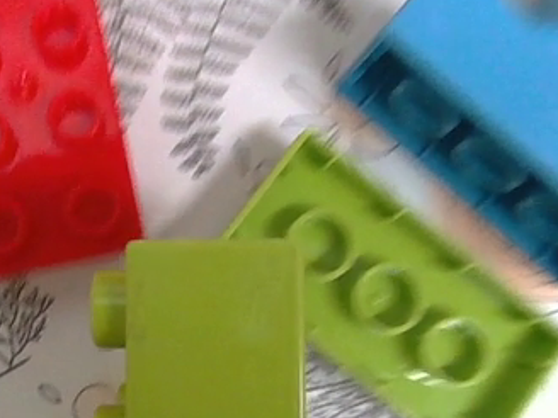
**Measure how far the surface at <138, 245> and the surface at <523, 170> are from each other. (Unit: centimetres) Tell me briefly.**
~7.8cm

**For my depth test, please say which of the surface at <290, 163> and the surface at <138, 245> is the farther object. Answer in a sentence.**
My answer is the surface at <290, 163>.

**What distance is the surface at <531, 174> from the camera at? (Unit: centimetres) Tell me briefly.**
Maybe 12.7cm.

